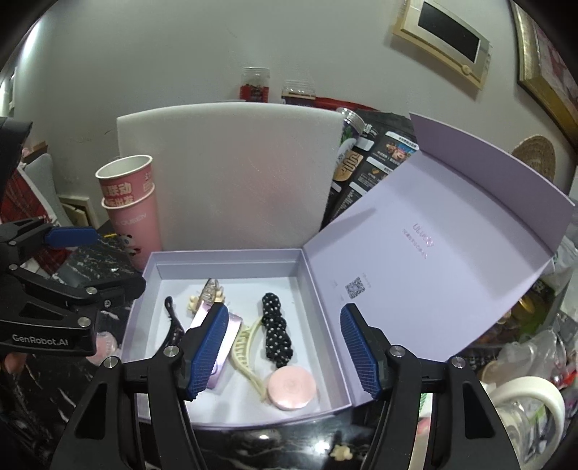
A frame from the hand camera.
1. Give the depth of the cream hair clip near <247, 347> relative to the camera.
The cream hair clip near <247, 347> sits about 23.2cm away.
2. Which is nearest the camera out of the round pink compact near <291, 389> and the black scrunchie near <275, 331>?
Looks like the round pink compact.
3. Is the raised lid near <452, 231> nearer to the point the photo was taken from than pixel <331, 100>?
Yes.
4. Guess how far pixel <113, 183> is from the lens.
It's 20.8cm away.
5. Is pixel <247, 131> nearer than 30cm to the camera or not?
Yes.
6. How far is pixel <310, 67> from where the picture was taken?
Its depth is about 33.9cm.
